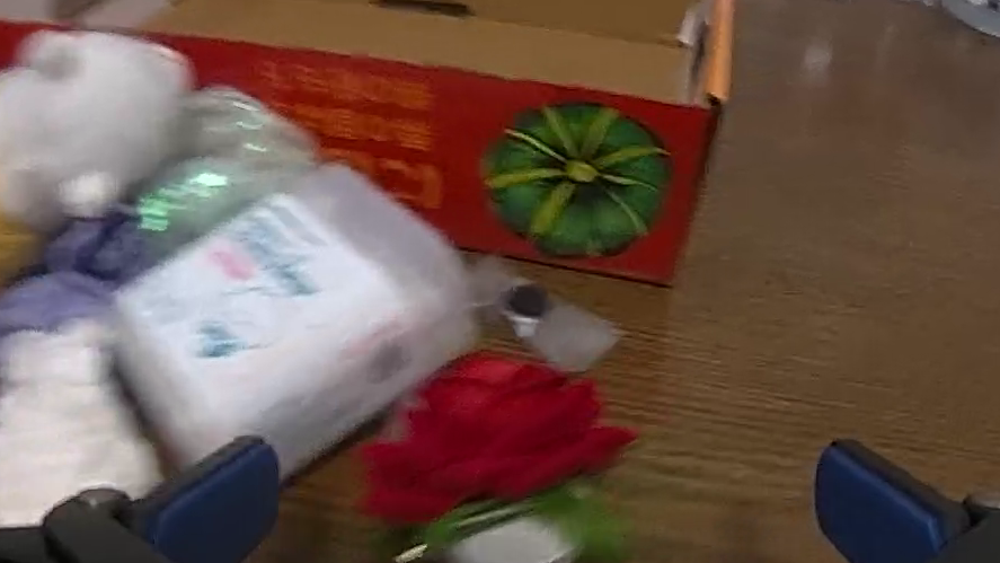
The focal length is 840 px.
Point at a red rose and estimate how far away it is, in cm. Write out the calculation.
Pixel: (495, 423)
Endpoints: (366, 471), (595, 391)
Apparent size = sqrt((595 - 366)^2 + (471 - 391)^2) = 243 px
Real size ≈ 5.5 cm
Distance = focal length * real size / apparent size = 840 * 5.5 / 243 = 19.0 cm
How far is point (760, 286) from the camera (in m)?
0.30
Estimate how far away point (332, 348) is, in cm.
19.3
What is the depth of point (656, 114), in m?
0.25
